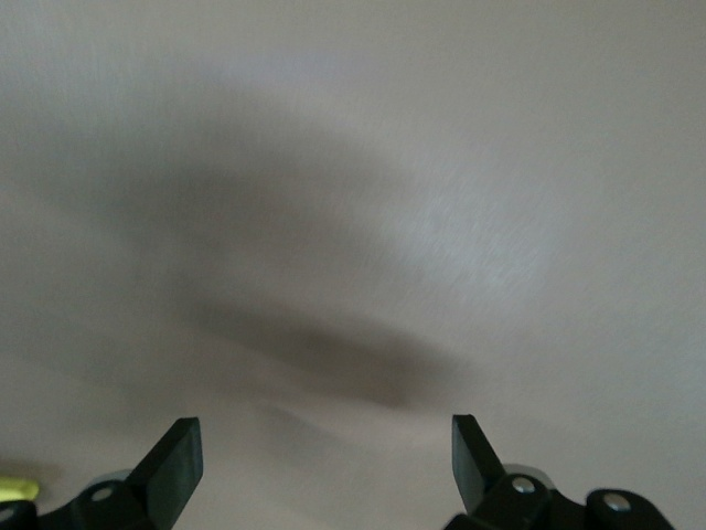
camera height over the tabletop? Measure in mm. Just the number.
172
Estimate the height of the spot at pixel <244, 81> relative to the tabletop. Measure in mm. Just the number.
0
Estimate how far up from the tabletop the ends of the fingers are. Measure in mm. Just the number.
17
